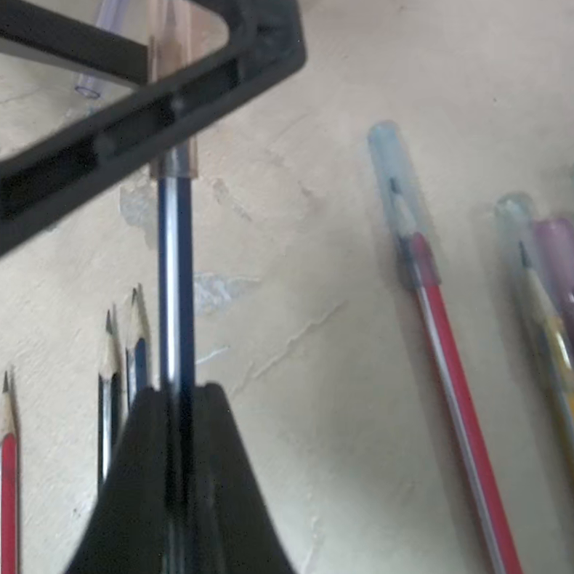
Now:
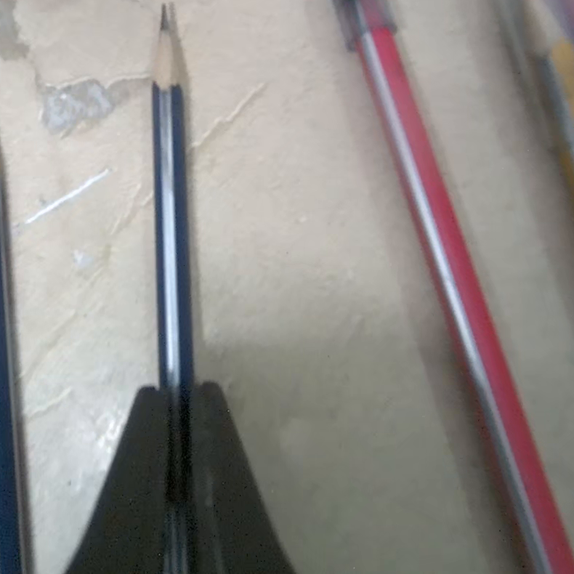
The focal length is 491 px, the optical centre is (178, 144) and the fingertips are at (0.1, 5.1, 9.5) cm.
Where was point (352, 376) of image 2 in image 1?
[403, 526]
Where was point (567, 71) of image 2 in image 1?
[555, 337]
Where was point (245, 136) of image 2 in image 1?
[330, 338]
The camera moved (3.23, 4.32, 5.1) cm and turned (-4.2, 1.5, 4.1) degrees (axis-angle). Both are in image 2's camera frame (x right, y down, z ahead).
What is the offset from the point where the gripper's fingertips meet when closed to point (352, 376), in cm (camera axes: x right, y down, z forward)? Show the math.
In image 1: (403, 526)
Lens distortion: small, but non-square pixels can throw off triangulation
Depth by eye ≈ 9.3 cm
Right of the camera ≈ 3.3 cm
Down from the camera ≈ 4.1 cm
Offset = (right, down, depth) - fingertips = (3.3, 4.1, 9.3) - (0.1, 5.1, 9.5) = (3.2, -1.0, -0.2) cm
Between the fingers? maybe
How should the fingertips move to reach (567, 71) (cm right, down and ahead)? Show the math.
In image 1: (555, 337)
Lens distortion: small, but non-square pixels can throw off triangulation
Depth by eye ≈ 8.7 cm
Right of the camera = (x - centre x) × depth / focal length = (567 - 178) × 8.7 / 491 = 6.9 cm
Down from the camera = (y - centre y) × depth / focal length = (71 - 144) × 8.7 / 491 = -1.3 cm
Offset = (right, down, depth) - fingertips = (6.9, -1.3, 8.7) - (0.1, 5.1, 9.5) = (6.8, -6.4, -0.8) cm
Between the fingers? no
